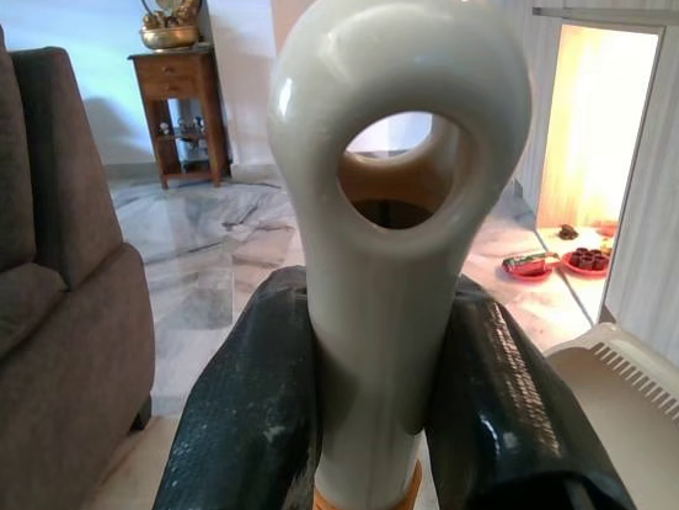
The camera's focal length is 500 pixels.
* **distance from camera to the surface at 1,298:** 77 cm.
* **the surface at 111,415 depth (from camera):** 93 cm.
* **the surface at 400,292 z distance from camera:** 6 cm.
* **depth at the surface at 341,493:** 9 cm.
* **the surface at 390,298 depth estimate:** 6 cm.
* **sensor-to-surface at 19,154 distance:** 79 cm.
